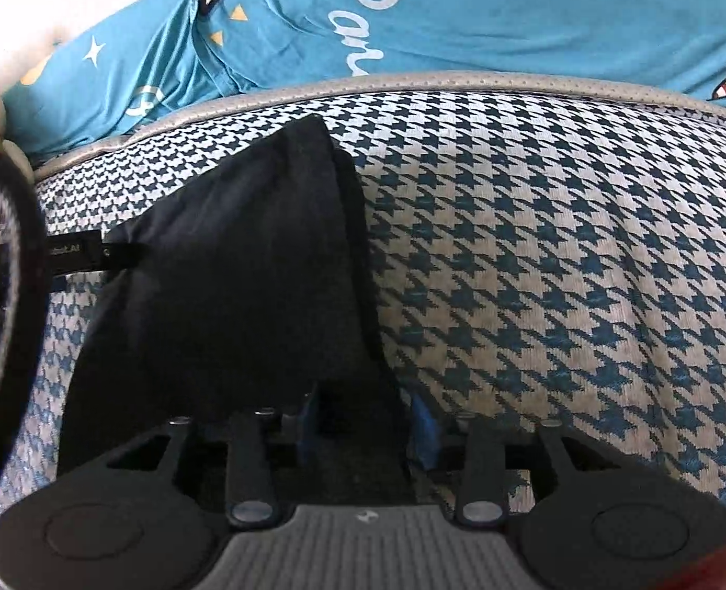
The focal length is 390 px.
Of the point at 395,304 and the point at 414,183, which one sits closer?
the point at 395,304

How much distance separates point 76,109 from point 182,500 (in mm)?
591

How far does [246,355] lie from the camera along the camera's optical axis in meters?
0.15

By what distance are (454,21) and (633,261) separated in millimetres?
266

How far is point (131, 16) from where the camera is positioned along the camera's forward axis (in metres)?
0.32

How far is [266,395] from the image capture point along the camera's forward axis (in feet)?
0.46

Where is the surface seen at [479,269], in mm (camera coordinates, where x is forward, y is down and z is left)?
(198, -14, -61)

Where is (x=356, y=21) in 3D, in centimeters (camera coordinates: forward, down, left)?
(30.5, -26.0, 0.6)

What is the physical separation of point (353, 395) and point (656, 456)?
132mm

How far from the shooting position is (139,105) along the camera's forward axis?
0.39 metres

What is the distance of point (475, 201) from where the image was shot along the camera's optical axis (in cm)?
22.4

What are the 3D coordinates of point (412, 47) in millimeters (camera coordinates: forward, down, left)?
(313, -233, -46)

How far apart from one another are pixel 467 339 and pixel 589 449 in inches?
4.34

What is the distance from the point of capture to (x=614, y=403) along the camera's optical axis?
5.56 inches

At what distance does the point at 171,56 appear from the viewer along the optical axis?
1.126 ft

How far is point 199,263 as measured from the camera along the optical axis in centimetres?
19.6

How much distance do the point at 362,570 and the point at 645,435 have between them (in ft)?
0.48

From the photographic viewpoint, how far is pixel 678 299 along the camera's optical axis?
0.16m

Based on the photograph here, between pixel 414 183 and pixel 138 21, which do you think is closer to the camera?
pixel 414 183

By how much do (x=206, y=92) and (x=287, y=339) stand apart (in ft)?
1.19

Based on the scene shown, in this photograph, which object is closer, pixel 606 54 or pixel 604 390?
pixel 604 390

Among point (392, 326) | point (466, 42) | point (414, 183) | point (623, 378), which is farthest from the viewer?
point (466, 42)

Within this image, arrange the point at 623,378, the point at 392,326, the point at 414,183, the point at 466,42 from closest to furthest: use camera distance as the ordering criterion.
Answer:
1. the point at 623,378
2. the point at 392,326
3. the point at 414,183
4. the point at 466,42
